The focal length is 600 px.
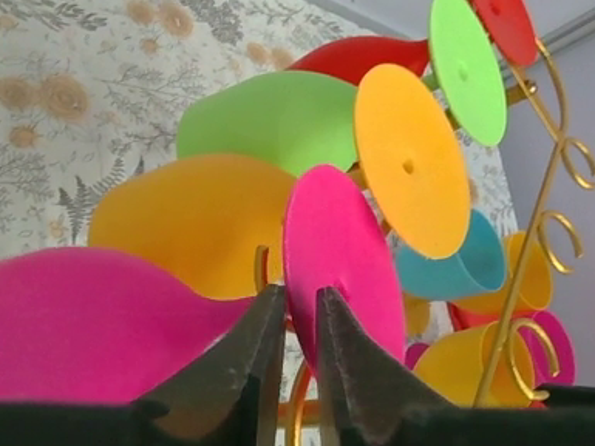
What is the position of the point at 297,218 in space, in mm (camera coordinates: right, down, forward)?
(0, -1, 157)

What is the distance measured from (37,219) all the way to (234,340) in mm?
424

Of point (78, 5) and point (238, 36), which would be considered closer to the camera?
point (78, 5)

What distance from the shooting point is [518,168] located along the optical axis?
104.3 cm

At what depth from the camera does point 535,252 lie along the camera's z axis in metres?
0.65

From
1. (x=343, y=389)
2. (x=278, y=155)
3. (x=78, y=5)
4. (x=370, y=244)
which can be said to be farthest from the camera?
(x=78, y=5)

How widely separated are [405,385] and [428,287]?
0.51 m

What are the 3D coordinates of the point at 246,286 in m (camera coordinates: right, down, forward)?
(-0.022, 0.028, 0.263)

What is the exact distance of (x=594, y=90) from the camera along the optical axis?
3.164 ft

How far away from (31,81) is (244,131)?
286mm

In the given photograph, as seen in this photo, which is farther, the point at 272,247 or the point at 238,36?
the point at 238,36

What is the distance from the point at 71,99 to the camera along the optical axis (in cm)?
53.1

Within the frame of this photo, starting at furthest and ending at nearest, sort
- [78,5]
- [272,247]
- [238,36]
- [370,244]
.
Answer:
[238,36] → [78,5] → [272,247] → [370,244]

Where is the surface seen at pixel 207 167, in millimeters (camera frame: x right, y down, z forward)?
(-41, -25, 274)

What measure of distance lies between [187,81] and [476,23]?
1.274 feet

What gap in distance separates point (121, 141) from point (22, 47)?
0.372 feet

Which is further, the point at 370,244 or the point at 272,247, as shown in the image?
the point at 272,247

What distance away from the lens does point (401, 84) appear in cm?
22.9

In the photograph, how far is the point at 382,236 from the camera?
0.668ft

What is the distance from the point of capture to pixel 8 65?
0.50m

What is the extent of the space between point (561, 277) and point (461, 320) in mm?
293

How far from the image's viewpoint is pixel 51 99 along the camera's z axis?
518mm

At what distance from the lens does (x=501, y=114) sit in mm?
293
